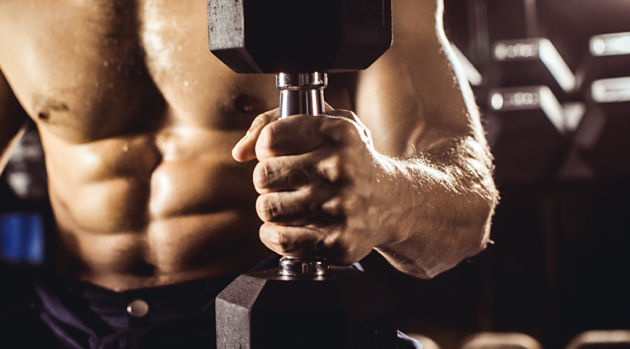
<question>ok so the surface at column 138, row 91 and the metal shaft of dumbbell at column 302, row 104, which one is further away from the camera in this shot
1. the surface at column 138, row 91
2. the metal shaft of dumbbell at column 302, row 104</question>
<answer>1. the surface at column 138, row 91</answer>
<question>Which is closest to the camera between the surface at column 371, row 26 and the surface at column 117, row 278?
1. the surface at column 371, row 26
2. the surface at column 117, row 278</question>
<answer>1. the surface at column 371, row 26</answer>
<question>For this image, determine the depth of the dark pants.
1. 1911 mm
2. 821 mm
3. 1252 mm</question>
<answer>2. 821 mm</answer>
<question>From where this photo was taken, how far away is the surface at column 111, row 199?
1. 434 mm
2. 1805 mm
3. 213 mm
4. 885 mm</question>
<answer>4. 885 mm</answer>
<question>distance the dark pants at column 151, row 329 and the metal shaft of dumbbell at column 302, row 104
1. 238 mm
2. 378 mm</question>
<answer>2. 378 mm</answer>
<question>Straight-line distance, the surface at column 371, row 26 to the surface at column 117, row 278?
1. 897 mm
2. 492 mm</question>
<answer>2. 492 mm</answer>
